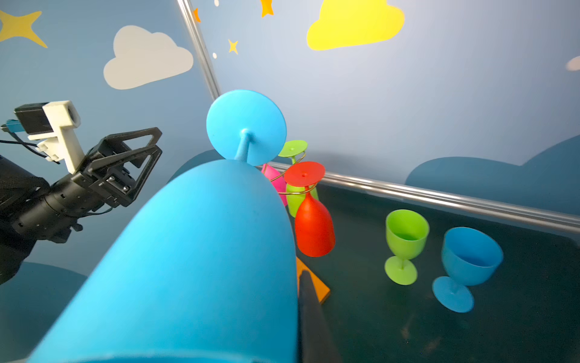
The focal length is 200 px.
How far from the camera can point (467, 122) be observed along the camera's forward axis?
1.700 ft

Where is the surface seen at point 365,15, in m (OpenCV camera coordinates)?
(0.181, -0.350, 0.505)

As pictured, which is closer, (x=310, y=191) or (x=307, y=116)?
(x=310, y=191)

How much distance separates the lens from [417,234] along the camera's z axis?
465 mm

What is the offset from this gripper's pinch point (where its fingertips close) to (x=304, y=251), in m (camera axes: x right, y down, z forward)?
(0.027, 0.113, 0.327)

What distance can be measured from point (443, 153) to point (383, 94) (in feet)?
0.774

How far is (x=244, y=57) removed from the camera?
748 millimetres

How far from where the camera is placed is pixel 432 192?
0.632 m

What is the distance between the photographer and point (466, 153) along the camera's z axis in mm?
556

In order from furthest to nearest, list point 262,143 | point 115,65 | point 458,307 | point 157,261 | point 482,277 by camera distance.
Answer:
point 115,65
point 458,307
point 482,277
point 262,143
point 157,261

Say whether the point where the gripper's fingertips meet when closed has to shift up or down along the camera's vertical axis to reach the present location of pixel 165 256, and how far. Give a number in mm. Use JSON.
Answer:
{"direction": "up", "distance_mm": 28}

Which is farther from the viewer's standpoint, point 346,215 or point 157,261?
point 346,215

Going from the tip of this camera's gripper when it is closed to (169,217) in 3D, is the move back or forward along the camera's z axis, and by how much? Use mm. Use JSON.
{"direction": "back", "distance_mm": 30}

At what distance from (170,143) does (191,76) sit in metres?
0.265

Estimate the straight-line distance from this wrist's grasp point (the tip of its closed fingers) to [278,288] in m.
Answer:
0.035

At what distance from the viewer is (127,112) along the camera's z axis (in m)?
0.665

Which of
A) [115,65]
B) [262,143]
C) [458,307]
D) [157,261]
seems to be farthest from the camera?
[115,65]

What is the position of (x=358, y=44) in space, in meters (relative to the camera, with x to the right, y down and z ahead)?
(0.178, -0.305, 0.547)

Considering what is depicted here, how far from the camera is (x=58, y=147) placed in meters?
0.272

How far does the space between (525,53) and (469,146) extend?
21.2 cm

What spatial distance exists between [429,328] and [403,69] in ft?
1.839

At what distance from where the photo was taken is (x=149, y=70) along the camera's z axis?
699mm

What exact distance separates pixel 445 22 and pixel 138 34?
86.9cm

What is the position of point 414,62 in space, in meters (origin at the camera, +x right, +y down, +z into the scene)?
(0.303, -0.242, 0.507)

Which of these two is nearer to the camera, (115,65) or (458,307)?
(458,307)

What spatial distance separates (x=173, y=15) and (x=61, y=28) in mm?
322

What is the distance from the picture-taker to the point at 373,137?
66.5cm
